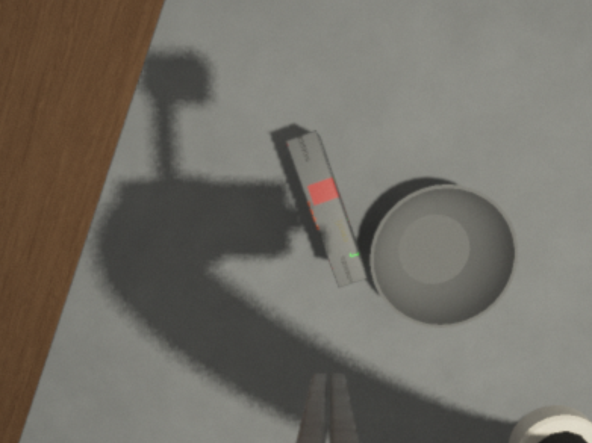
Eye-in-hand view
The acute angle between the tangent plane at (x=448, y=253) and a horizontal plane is 0 deg.
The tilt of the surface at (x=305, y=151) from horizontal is 0 deg.
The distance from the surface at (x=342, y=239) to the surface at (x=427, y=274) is 12 cm.
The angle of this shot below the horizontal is 80 deg.
